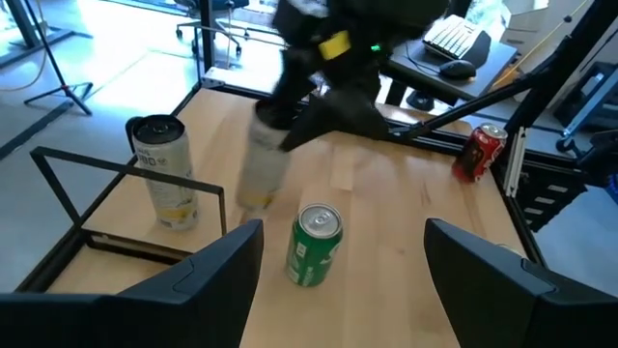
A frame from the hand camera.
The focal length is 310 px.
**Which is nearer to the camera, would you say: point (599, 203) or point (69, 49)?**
point (599, 203)

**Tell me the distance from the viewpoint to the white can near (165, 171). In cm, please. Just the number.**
34.2

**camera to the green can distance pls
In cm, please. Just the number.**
37.4

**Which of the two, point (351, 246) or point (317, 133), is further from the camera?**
point (351, 246)

